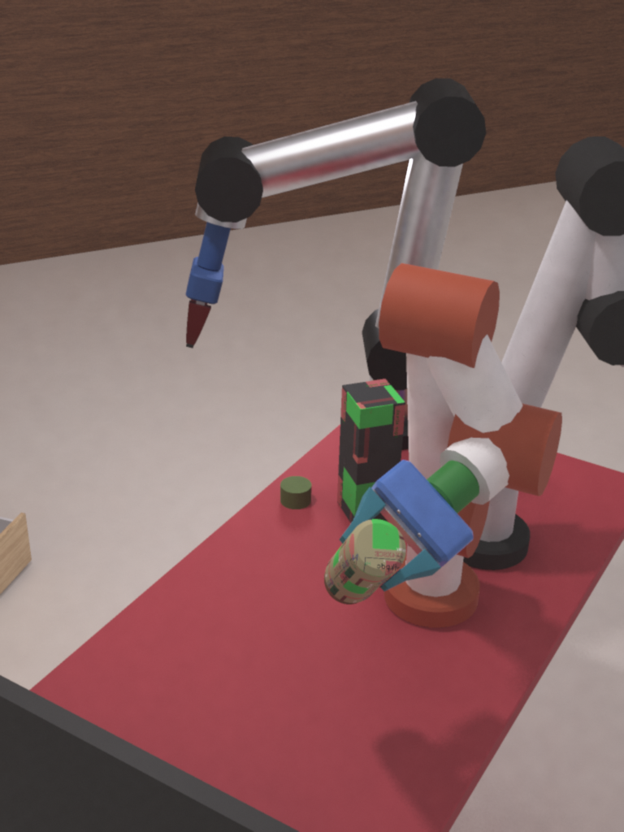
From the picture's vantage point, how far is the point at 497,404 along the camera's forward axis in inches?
48.18

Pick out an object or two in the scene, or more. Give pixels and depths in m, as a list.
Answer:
- box [367, 439]: 1.596 m

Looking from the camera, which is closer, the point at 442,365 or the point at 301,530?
the point at 442,365

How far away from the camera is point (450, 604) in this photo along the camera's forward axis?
4.822 feet

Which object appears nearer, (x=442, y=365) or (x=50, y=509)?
(x=442, y=365)

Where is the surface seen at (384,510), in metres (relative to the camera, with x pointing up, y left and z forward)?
(-0.106, -0.081, 1.207)

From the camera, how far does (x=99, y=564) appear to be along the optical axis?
8.698ft

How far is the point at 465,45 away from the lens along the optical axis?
15.620ft

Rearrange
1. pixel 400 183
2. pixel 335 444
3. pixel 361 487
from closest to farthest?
pixel 361 487, pixel 335 444, pixel 400 183

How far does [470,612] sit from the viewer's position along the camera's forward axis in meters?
1.489

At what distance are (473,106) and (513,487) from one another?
0.632 metres

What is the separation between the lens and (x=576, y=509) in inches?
68.25

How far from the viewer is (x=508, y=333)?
12.583 feet

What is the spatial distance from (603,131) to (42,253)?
9.235ft

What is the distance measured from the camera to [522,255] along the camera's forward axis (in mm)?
4484

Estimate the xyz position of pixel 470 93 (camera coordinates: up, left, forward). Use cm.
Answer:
(145.8, -71.7, 488.6)

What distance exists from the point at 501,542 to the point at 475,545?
5.77 inches

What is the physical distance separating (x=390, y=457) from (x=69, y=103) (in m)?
2.949
